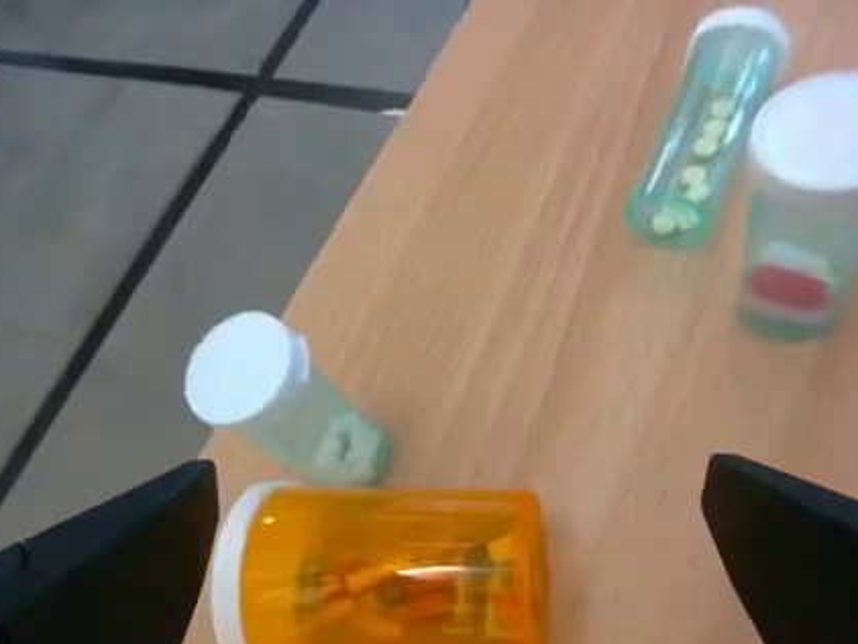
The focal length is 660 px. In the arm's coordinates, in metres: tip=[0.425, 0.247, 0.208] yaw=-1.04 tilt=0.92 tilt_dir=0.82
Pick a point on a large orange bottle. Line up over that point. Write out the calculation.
Large orange bottle: pixel (378, 581)
Going straight down, the gripper lands at: (509, 545)
Offset right in the image: about -0.027 m
Offset up in the image: about -0.007 m
Image right, in the arm's axes = (cos(yaw), sin(yaw)) = (cos(-1.04), sin(-1.04)) = (0.506, -0.862)
Image up, in the arm's axes = (-sin(yaw), cos(yaw)) = (0.862, 0.506)
Move = offset right * image right + offset up * image up = -0.027 * (0.506, -0.862) + (-0.007) * (0.862, 0.506) = (-0.020, 0.020) m
New position = tip + move = (0.425, 0.247) + (-0.020, 0.020) = (0.405, 0.267) m
Distance to move = sqrt((-0.020)^2 + 0.020^2) = 0.028 m
Lined up before moving (within 0.02 m)? 0.028 >= 0.02, so no
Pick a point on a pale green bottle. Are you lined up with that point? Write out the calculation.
Pale green bottle: pixel (276, 398)
Going straight down, the gripper lands at: (509, 545)
Offset right in the image: about -0.038 m
Offset up in the image: about 0.025 m
Image right, in the arm's axes = (cos(yaw), sin(yaw)) = (cos(-1.04), sin(-1.04)) = (0.506, -0.862)
Image up, in the arm's axes = (-sin(yaw), cos(yaw)) = (0.862, 0.506)
Move = offset right * image right + offset up * image up = -0.038 * (0.506, -0.862) + 0.025 * (0.862, 0.506) = (0.002, 0.045) m
New position = tip + move = (0.425, 0.247) + (0.002, 0.045) = (0.427, 0.292) m
Distance to move = sqrt(0.002^2 + 0.045^2) = 0.045 m
Lined up (within 0.02 m)? 0.045 >= 0.02, so no
